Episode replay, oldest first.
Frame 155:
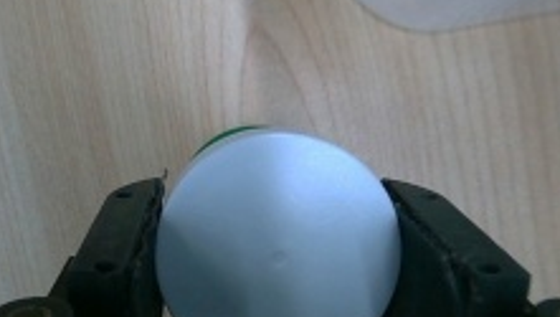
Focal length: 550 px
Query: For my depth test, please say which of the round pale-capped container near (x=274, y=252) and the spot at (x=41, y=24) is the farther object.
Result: the spot at (x=41, y=24)
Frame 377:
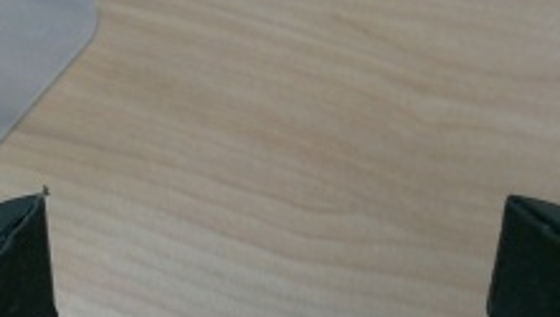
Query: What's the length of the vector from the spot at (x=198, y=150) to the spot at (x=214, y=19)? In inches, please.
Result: 3.0 inches
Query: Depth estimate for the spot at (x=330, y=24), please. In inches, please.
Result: 9.5 inches
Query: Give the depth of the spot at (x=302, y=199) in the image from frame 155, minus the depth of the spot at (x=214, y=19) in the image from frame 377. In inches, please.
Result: -6.2 inches
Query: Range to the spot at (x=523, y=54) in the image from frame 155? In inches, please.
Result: 6.6 inches
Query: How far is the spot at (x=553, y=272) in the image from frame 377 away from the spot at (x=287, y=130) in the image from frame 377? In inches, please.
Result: 5.1 inches
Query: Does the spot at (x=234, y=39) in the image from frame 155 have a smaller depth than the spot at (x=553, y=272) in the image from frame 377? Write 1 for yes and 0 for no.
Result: 0
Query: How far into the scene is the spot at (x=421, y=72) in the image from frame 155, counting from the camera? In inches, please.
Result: 6.5 inches
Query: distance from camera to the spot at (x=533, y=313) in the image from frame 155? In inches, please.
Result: 2.8 inches
